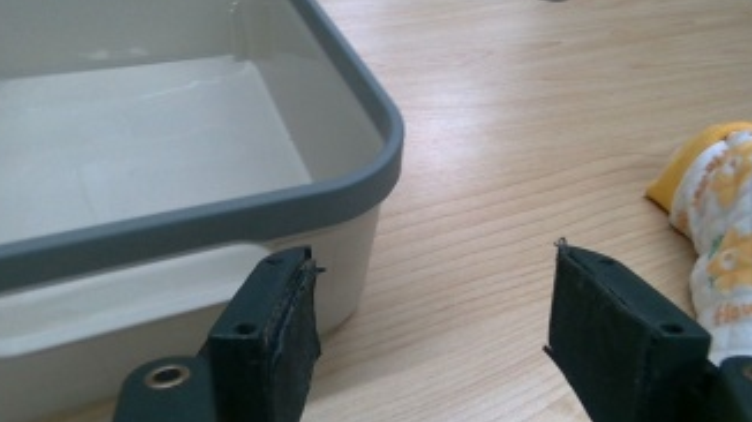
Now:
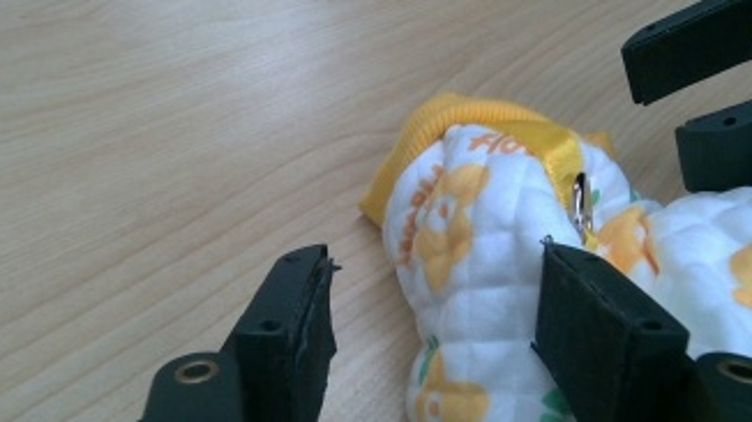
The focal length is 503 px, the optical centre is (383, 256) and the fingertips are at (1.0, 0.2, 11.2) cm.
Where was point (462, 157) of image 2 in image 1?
[745, 138]
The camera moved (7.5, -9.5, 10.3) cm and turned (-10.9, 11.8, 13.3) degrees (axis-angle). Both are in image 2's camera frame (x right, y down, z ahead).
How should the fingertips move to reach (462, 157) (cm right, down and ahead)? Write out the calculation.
Match in image 1: (745, 138)
Lens distortion: small
Corrected for the turn = (745, 138) rotated by (10.9, -11.8, -13.3) degrees = (583, -16)
Parallax in y = -16 − 157 = -173 px
Pixels from centre = -16 − 256 = -272 px
Depth = (focal length × move down − pixels from centre × move ahead) / parallax = (503 × (-9.5) − (-272) × 10.3) / (-173) = (-4778.5 − (-2801.6)) / (-173) = -1976.9 / (-173) = 11.4 cm
Right of the camera = (x − centre x) × depth / focal length = (462 − 383) × 11.4 / 503 = 1.8 cm
Down from the camera = (y − centre y) × depth / focal length = (157 − 256) × 11.4 / 503 = -2.2 cm
From the fingertips = (right, down, depth) − fingertips = (1.8, -2.2, 11.4) − (1.0, 0.2, 11.2) = (0.8, -2.4, 0.2) cm
Between the fingers? no
